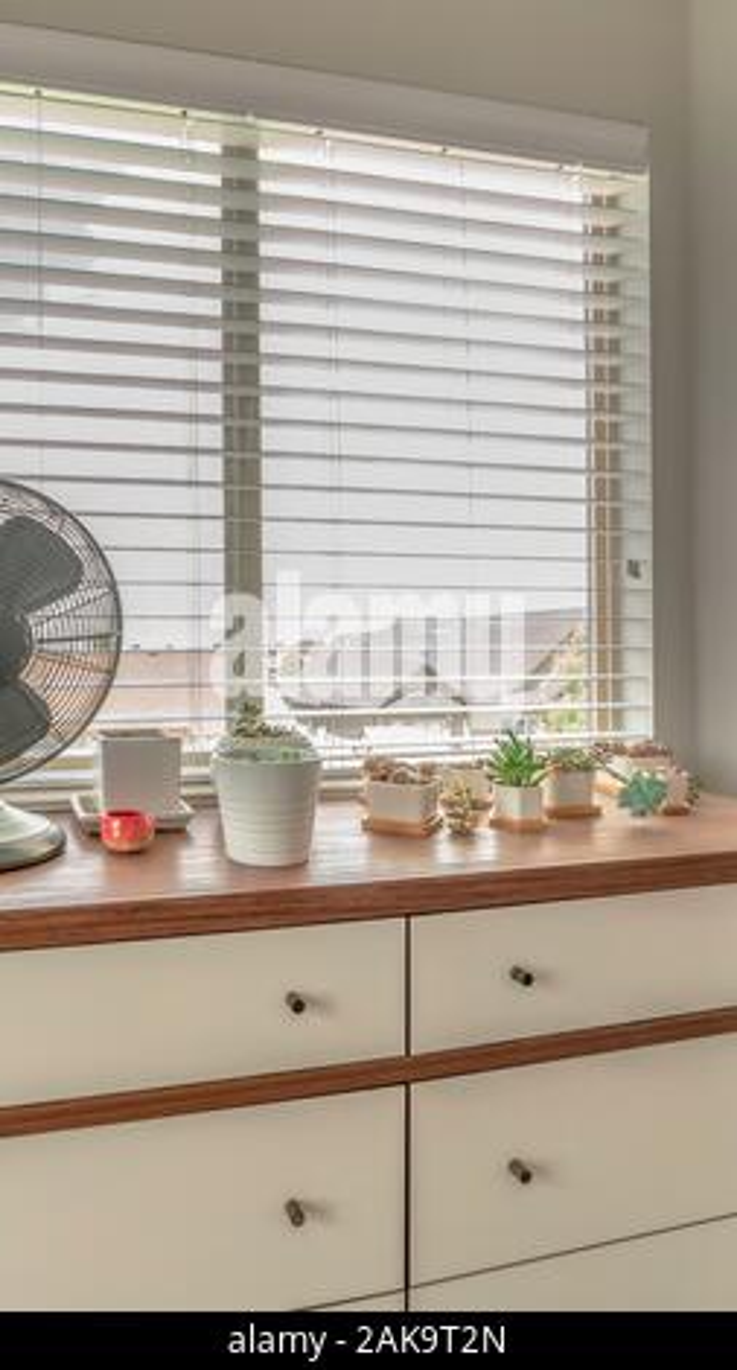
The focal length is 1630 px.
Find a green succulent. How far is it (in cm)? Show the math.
Position in the image: (260, 736)
Edges: (231, 724), (313, 753)
Span in pixels = sqrt((313 - 231)^2 + (753 - 724)^2) = 87 px
True span ≈ 11.9 cm
Depth = focal length * true span / span in pixels = 1630 * 11.9 / 87 = 223.0 cm
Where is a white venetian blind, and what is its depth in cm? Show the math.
Position in the image: (452, 444)
Edges: (435, 153), (476, 747)
Span in pixels = sqrt((476 - 435)^2 + (747 - 153)^2) = 595 px
True span ≈ 92.8 cm
Depth = focal length * true span / span in pixels = 1630 * 92.8 / 595 = 254.2 cm
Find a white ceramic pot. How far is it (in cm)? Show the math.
Position in the image: (266, 808)
Edges: (251, 759), (281, 864)
Span in pixels = sqrt((281 - 251)^2 + (864 - 759)^2) = 109 px
True span ≈ 13.3 cm
Depth = focal length * true span / span in pixels = 1630 * 13.3 / 109 = 198.9 cm
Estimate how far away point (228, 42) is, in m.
2.394
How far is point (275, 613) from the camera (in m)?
2.454
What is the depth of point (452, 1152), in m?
1.974
